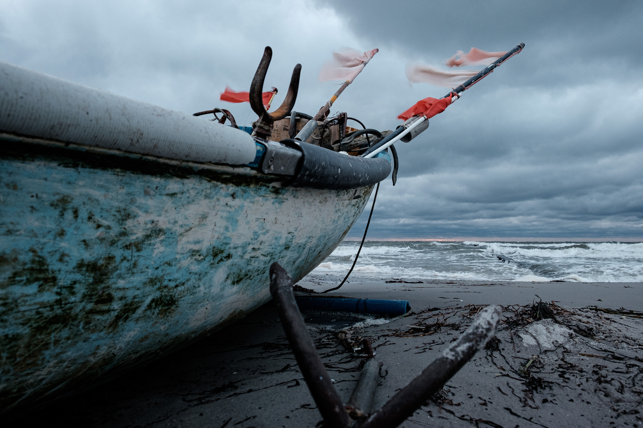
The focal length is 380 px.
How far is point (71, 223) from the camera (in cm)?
161.6
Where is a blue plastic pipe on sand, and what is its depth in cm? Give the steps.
Pixel: (353, 304)
Edge pixels: (297, 302), (409, 308)
Size in the image = sqrt((409 - 297)**2 + (308 - 302)**2) = 112 px
Real size ~ 105.0 cm
Distance from the camera = focal length * real size / size in the image = 380 * 105.0 / 112 = 356.2 cm
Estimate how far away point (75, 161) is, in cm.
158.8
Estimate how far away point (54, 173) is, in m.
1.56
